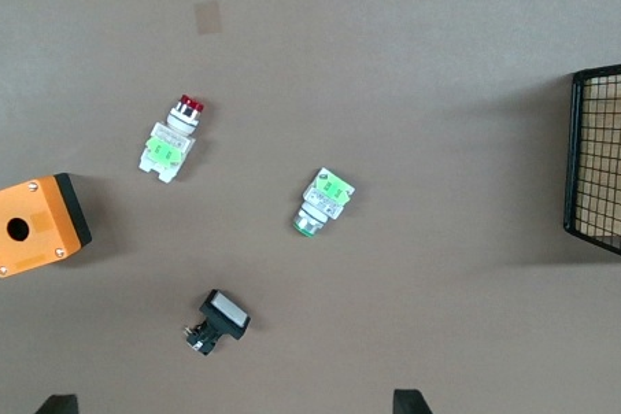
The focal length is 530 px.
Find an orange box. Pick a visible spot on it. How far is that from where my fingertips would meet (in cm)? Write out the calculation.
Where the fingertips would meet: pixel (239, 404), depth: about 16.4 cm
Orange box: pixel (32, 225), depth: about 48.2 cm
Forward = object depth - fingertip depth = 48.2 - 16.4 = 31.8 cm
Right of the fingertips: about -20.9 cm
Down from the fingertips: about -4.2 cm
Straight-line distance = sqrt(forward^2 + right^2 + down^2) = sqrt(31.8^2 + (-20.9)^2 + (-4.2)^2) = 38.3 cm
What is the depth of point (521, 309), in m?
0.55
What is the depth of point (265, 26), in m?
0.51
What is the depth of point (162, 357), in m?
0.57
